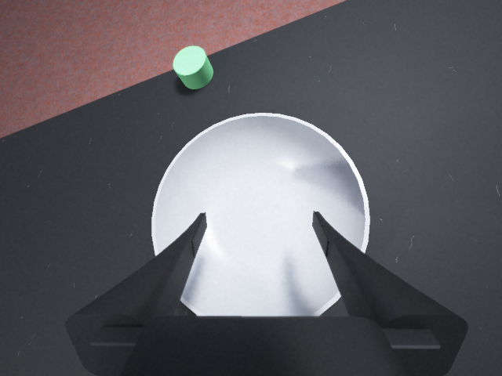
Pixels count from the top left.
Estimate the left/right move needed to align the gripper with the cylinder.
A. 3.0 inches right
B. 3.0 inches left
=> B. 3.0 inches left
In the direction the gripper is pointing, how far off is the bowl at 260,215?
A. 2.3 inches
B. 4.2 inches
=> A. 2.3 inches
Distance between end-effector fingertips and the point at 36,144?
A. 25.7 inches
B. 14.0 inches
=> B. 14.0 inches
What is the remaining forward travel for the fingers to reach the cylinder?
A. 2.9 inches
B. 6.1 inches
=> B. 6.1 inches
